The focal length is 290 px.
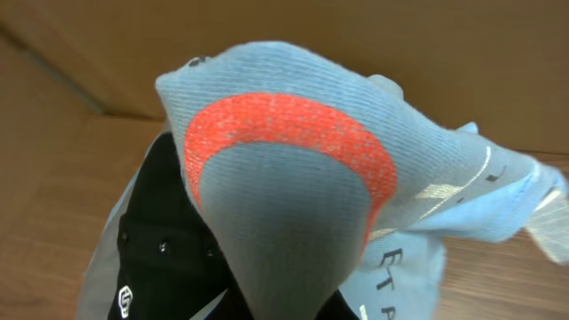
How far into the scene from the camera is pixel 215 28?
10.16 inches

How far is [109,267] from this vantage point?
260mm

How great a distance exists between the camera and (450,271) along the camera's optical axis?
27.8cm

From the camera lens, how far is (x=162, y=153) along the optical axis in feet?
0.851

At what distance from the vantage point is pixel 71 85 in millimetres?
417

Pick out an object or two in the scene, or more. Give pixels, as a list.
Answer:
- T-shirt (293, 179)

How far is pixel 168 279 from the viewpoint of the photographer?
8.51 inches

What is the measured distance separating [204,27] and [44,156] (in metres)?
0.337

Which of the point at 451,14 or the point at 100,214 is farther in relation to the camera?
the point at 100,214

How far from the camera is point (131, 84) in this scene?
371 mm

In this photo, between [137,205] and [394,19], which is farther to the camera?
[137,205]

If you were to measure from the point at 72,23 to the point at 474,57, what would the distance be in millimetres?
376

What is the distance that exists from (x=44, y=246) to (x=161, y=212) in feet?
0.825

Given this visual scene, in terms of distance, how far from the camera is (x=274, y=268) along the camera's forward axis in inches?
2.84

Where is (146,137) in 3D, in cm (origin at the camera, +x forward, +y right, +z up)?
(43.5, -21.0, 3.5)

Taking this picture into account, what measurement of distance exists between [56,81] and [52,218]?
19.5 cm

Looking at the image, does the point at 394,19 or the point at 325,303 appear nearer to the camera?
the point at 325,303

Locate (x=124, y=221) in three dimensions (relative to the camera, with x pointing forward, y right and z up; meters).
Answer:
(0.243, -0.136, -0.052)
